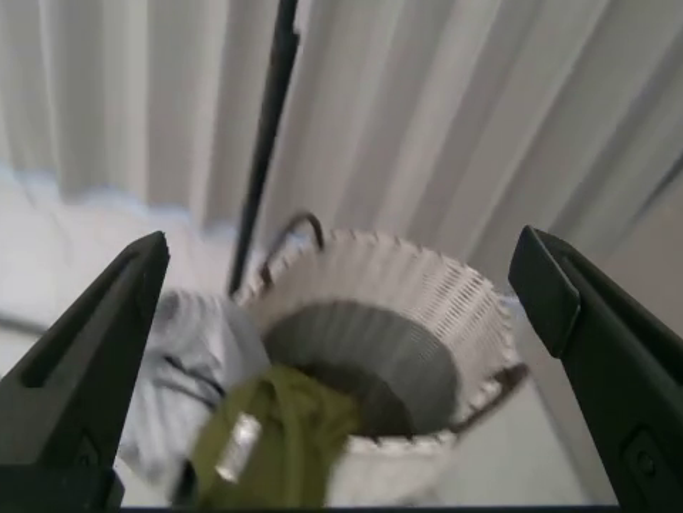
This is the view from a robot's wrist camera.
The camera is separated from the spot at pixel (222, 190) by 4.3 ft.
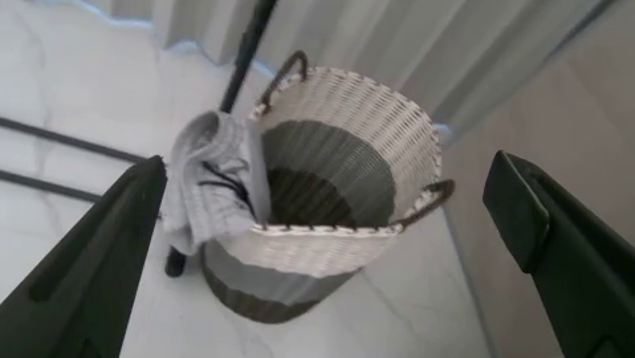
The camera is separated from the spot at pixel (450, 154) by 5.0 ft.
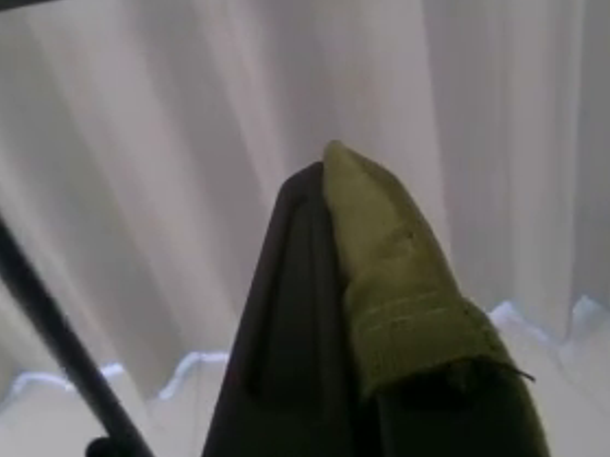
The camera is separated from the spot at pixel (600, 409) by 4.2 ft.
